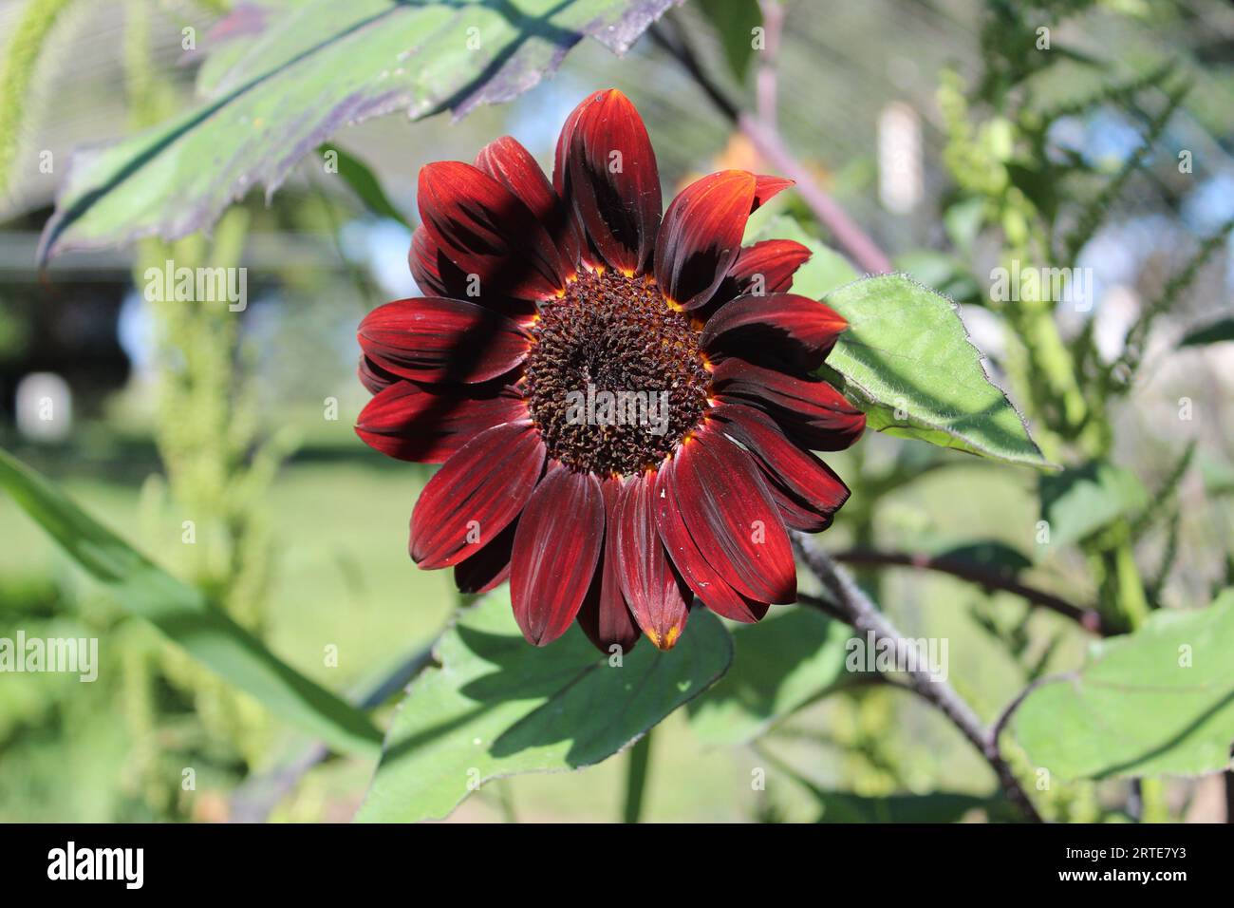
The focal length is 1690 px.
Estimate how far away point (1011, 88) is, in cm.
47.5
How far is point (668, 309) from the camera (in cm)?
34.2
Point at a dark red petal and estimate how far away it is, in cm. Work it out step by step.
Location: (609, 185)
Edges: (592, 97), (632, 272)
Size in pixels = √((632 - 592)² + (272 - 97)²) = 180 px
Real size ≈ 3.6 cm
Distance from the camera = focal length × real size / size in pixels = 1690 × 3.6 / 180 = 33.8 cm
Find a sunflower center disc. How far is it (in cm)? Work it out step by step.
Location: (615, 374)
Edges: (605, 274), (622, 473)
Size in pixels = √((622 - 605)² + (473 - 274)²) = 200 px
Real size ≈ 4.2 cm
Distance from the camera = focal length × real size / size in pixels = 1690 × 4.2 / 200 = 35.5 cm
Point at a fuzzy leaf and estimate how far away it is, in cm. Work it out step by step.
Location: (527, 706)
Edges: (379, 765), (727, 639)
Size in pixels = √((727 - 379)² + (765 - 639)²) = 370 px
Real size ≈ 8.1 cm
Distance from the camera = focal length × real size / size in pixels = 1690 × 8.1 / 370 = 37.0 cm
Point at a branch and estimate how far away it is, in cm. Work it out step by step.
Location: (904, 656)
Edges: (793, 535), (1039, 822)
Size in pixels = √((1039 - 793)² + (822 - 535)²) = 378 px
Real size ≈ 8.3 cm
Distance from the camera = focal length × real size / size in pixels = 1690 × 8.3 / 378 = 37.1 cm
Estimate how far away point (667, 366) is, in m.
0.342
